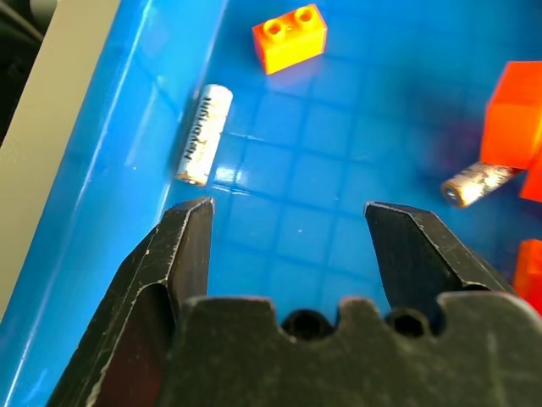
pixel x=382, y=147 z-depth: 6.2 inches
pixel x=124, y=36 → pixel x=55, y=14 length: 4.8 inches
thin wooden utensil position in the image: No thin wooden utensil visible
battery pixel: x=203, y=132
